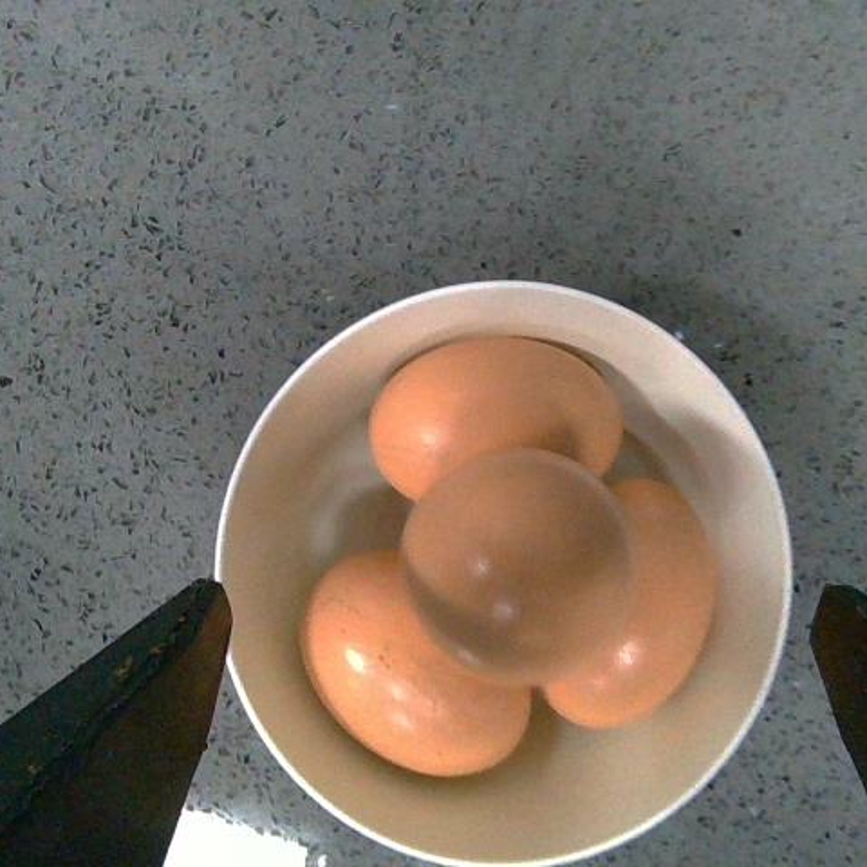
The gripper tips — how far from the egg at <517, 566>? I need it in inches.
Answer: The gap is 0.9in.
